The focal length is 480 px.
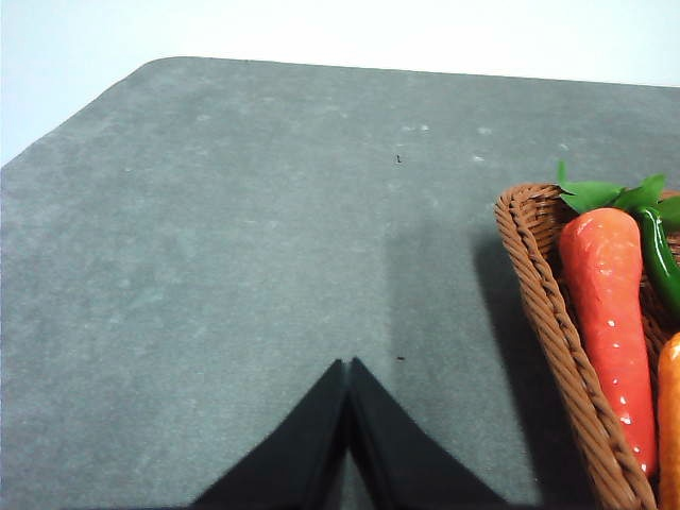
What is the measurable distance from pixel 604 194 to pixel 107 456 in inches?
11.95

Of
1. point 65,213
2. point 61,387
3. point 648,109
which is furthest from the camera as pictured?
point 648,109

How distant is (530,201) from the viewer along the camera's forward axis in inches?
11.83

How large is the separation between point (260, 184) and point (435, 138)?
205mm

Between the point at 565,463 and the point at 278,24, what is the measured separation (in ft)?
2.131

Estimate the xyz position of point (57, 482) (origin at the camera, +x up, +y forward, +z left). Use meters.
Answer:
(-0.099, 0.209, 0.128)

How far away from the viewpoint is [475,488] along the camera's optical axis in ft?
0.235

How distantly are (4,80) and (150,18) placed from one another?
0.876ft

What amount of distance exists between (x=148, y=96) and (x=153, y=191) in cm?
23.8

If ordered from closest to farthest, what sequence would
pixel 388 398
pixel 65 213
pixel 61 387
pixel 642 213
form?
pixel 388 398, pixel 61 387, pixel 642 213, pixel 65 213

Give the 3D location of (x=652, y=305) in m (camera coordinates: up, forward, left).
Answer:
(-0.030, 0.288, -0.177)

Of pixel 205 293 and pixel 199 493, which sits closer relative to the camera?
pixel 199 493

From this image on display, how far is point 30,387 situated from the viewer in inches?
9.72

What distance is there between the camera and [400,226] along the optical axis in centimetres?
38.2

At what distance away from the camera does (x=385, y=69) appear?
0.709 meters

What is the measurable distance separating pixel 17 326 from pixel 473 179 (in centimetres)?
36.7

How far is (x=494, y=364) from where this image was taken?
10.78 inches

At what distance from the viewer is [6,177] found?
41.1cm

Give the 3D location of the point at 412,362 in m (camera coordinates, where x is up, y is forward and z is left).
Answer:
(-0.061, 0.272, -0.033)

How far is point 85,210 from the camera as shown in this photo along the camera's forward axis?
37.8cm

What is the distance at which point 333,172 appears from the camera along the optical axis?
45.0 cm

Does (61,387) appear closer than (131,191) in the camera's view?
Yes

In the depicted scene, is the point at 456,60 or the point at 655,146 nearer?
the point at 655,146
